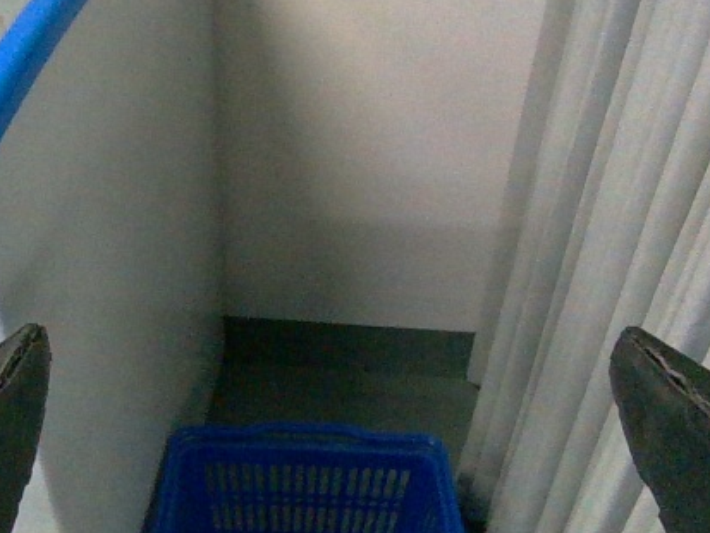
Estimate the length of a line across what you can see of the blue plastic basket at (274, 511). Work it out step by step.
Actual size ≈ 30.8 cm
Edges: (157, 513), (458, 513)
Size in the image = 458 - 157 = 301 px
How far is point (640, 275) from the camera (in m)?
0.506
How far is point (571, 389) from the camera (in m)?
0.619
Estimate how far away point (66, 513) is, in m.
0.500
